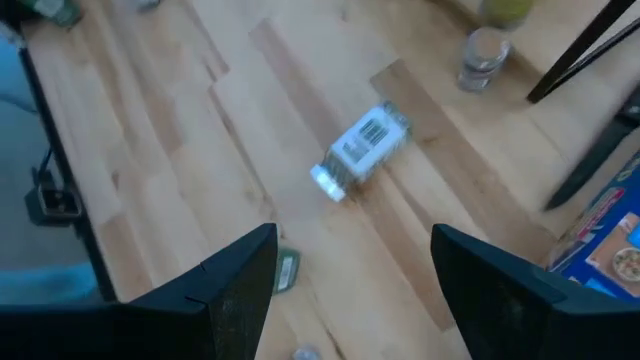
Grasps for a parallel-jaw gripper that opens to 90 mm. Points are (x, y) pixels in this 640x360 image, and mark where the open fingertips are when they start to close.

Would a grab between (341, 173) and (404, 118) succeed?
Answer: No

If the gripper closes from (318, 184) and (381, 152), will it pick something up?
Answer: No

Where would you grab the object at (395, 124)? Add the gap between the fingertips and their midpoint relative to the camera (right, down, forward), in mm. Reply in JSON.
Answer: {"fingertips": [[339, 132], [388, 179]], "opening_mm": 75, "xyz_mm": [40, -27, 344]}

